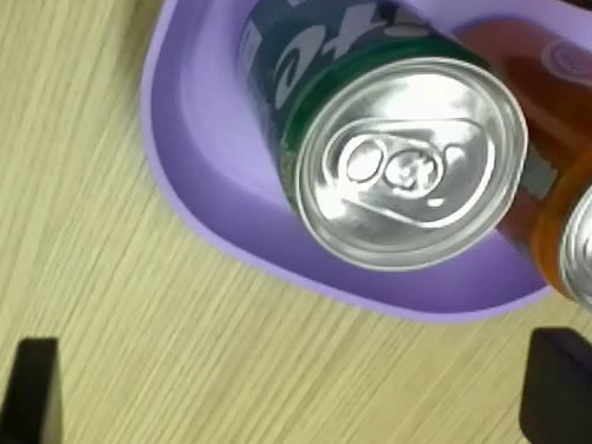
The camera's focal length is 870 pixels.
What's the depth to the surface at (111,58) (centimetres)? Digits only. -> 29.3
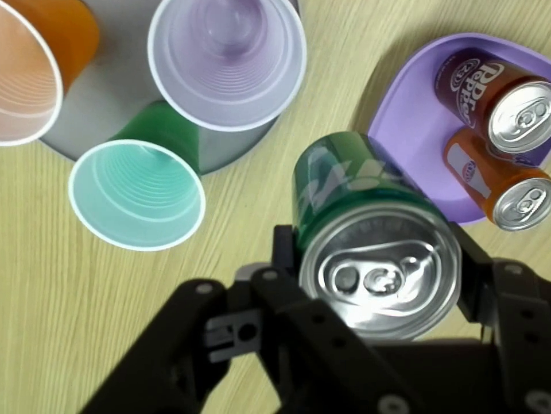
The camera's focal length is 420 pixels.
What's the depth to the surface at (288,29) (centimetres)? Digits only. -> 28.2
